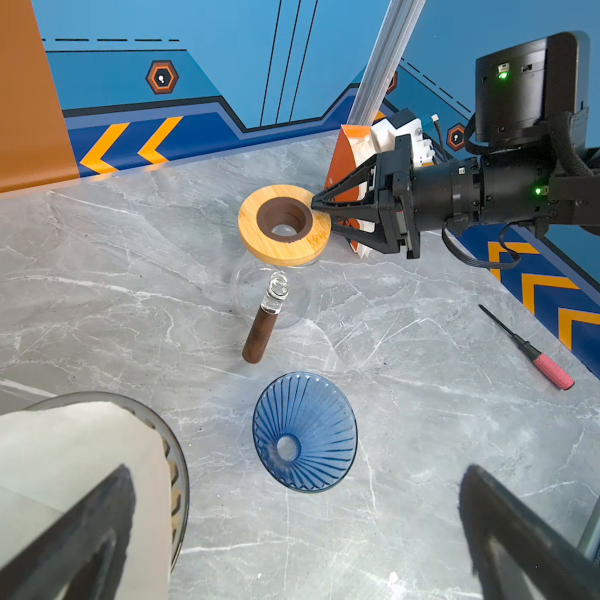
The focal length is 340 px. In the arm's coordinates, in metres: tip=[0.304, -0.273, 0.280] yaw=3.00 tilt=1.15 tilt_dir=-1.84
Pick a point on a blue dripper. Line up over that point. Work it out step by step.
Blue dripper: at (304, 431)
Where the gripper would land: (215, 548)
Error right in the image ≈ 0.076 m
Error up in the image ≈ 0.092 m
Image right, in the arm's axes = (cos(yaw), sin(yaw)) = (cos(3.00), sin(3.00)) = (-0.990, 0.141)
Image up, in the arm's axes = (-sin(yaw), cos(yaw)) = (-0.141, -0.990)
Move = error right * image right + error up * image up = 0.076 * (-0.990, 0.141) + 0.092 * (-0.141, -0.990) = (-0.088, -0.080) m
Goal = tip + move = (0.304, -0.273) + (-0.088, -0.080) = (0.216, -0.353) m
Distance to move = sqrt((-0.088)^2 + (-0.080)^2) = 0.119 m
Lined up before moving (within 0.02 m)? 0.119 >= 0.02, so no
